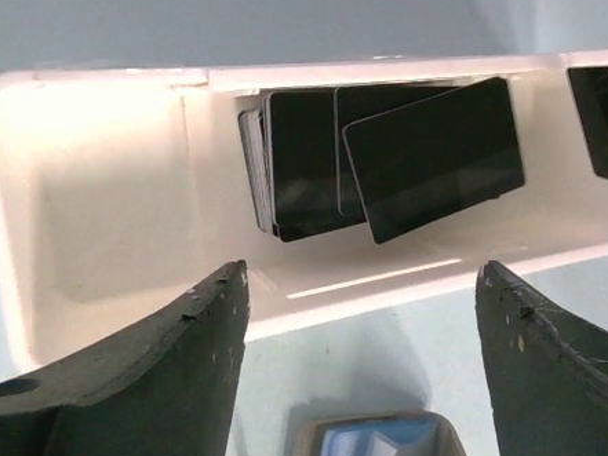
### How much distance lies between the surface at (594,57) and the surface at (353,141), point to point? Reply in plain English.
Between the surface at (594,57) and the surface at (353,141), the distance is 11.7 centimetres.

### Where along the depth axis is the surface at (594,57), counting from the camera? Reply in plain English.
The distance from the camera to the surface at (594,57) is 25.1 centimetres.

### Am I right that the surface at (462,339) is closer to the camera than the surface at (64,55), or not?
no

